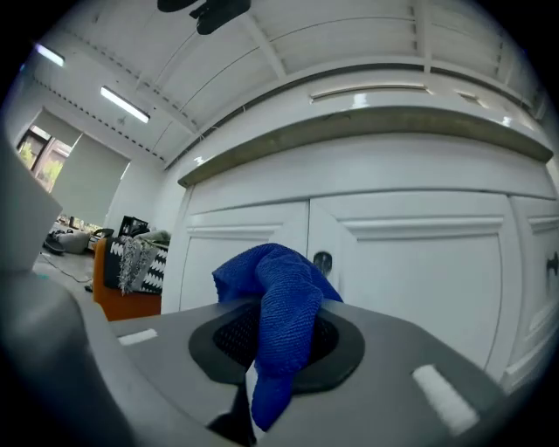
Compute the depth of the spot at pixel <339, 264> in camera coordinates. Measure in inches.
5 in
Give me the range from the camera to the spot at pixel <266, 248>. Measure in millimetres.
101 mm
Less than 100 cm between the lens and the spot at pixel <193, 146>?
no
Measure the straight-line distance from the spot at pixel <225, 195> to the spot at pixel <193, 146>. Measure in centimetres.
320 cm
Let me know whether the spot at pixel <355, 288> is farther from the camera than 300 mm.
no
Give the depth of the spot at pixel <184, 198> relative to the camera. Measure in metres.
0.31 m
